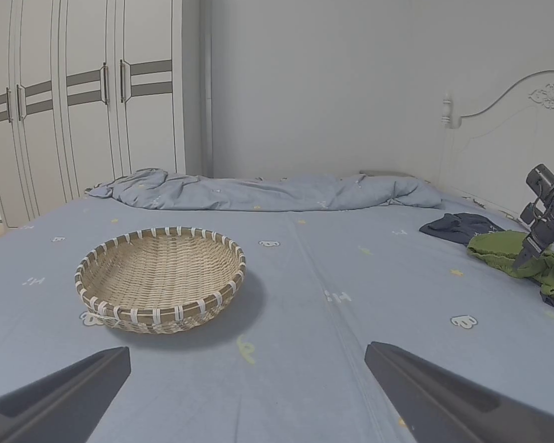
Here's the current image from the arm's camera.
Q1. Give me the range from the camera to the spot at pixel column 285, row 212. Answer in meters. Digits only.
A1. 0.907

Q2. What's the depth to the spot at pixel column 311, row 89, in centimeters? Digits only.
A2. 174.4

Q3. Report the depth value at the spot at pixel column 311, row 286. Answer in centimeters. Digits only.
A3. 47.6

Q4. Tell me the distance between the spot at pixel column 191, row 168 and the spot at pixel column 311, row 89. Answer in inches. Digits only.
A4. 40.0

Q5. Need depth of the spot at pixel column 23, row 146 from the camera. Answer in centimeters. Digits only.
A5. 117.3

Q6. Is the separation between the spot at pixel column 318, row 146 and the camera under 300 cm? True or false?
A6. True.

